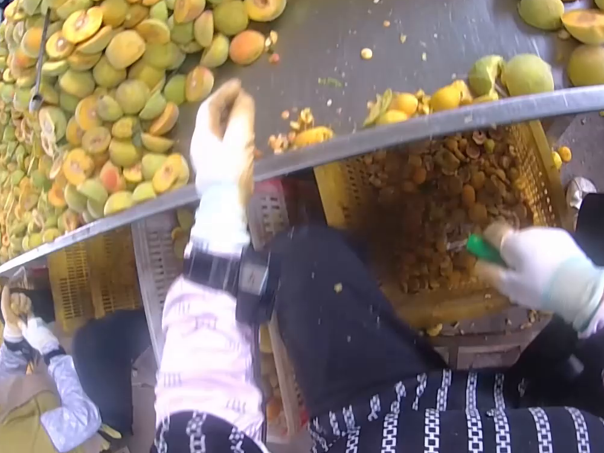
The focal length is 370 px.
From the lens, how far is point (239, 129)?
349 millimetres

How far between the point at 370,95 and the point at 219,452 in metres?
0.399

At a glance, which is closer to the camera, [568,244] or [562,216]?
[568,244]

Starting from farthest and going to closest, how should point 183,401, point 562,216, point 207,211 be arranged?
1. point 562,216
2. point 207,211
3. point 183,401

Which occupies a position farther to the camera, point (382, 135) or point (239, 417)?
point (382, 135)

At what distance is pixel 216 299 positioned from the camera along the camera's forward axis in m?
0.321

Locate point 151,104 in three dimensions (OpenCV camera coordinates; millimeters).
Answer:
(-238, -199, 535)

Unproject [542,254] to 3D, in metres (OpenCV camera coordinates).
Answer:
(0.213, 0.020, 0.278)

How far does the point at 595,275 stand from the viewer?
240mm

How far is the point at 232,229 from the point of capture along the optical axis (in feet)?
1.144

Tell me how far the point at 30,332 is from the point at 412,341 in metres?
0.985

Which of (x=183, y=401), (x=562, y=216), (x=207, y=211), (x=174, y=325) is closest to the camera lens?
(x=183, y=401)

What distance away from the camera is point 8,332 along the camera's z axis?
2.752 feet

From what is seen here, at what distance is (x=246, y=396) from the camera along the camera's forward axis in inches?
11.69

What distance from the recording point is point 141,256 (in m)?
0.805

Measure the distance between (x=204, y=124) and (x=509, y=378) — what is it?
0.432m

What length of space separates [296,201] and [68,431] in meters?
0.785

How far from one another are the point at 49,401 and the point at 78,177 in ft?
2.074

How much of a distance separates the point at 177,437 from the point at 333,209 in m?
0.418

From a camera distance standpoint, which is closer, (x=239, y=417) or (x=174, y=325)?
(x=239, y=417)

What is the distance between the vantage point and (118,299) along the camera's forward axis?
1.148 meters

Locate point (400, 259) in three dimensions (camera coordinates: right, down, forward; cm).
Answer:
(21.4, 6.9, 78.0)

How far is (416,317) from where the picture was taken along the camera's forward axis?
506mm
